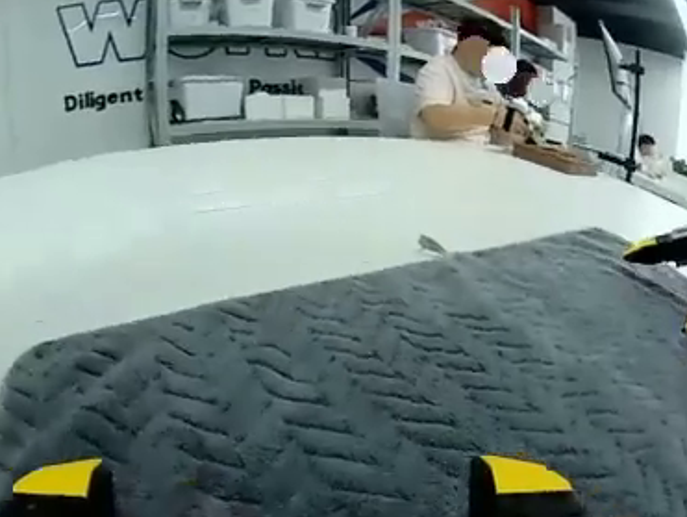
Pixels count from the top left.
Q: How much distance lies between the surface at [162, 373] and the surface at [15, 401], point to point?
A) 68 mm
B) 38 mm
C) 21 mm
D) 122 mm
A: A)
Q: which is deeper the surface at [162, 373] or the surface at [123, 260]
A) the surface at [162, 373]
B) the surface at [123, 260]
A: B)
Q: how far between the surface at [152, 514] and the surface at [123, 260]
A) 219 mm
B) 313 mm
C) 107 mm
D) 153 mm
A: A)
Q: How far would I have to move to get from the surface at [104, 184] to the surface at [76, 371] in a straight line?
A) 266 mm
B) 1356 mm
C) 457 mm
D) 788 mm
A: C)
